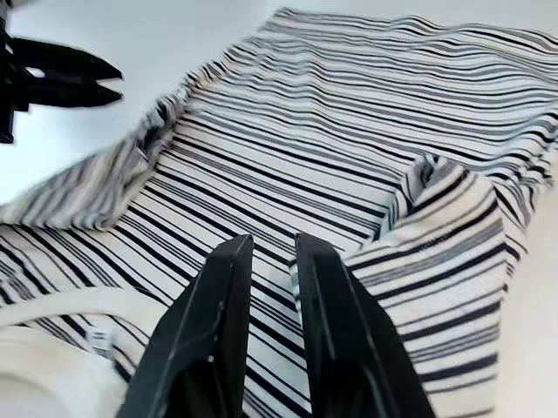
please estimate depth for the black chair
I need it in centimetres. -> There isn't a black chair in this view.
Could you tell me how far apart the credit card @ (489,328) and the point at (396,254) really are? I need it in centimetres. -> This photo doesn't show any credit card.
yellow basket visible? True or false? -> false
